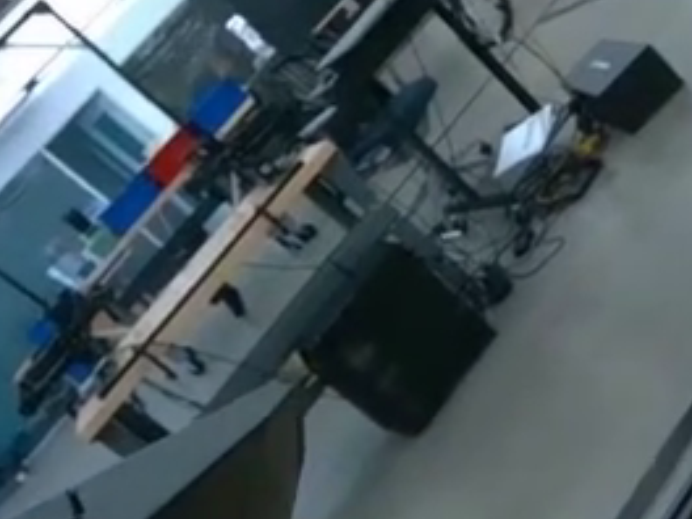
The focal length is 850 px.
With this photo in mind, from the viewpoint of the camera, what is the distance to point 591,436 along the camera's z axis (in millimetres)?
2174

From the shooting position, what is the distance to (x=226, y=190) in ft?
12.301

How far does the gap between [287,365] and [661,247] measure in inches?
56.61

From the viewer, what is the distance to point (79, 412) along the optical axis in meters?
2.991

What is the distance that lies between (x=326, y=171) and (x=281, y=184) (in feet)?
1.018

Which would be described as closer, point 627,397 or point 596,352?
point 627,397

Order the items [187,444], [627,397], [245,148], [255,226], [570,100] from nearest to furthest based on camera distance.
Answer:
[187,444]
[627,397]
[255,226]
[570,100]
[245,148]

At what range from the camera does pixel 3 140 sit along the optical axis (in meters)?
4.557

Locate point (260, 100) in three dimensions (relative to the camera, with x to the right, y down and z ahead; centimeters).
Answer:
(-33.4, -65.4, 362.6)

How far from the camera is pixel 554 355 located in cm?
261.0

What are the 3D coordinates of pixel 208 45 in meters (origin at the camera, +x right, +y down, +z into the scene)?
(-0.649, -1.043, 4.329)

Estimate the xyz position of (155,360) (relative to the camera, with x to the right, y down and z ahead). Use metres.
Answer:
(-0.611, 0.334, 2.951)

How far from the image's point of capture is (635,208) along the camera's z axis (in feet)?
9.315

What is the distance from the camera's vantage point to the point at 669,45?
3.506 meters

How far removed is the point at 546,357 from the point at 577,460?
531 millimetres

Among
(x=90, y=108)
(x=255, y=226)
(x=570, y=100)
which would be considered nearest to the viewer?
(x=255, y=226)

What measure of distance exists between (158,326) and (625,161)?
5.859ft

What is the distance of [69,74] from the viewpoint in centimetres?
460.4

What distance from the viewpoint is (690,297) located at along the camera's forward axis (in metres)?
2.242

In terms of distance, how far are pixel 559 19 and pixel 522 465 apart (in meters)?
3.036

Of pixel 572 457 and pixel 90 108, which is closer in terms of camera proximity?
pixel 572 457

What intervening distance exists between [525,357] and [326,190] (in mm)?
1073

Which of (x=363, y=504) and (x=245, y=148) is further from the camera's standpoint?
(x=245, y=148)
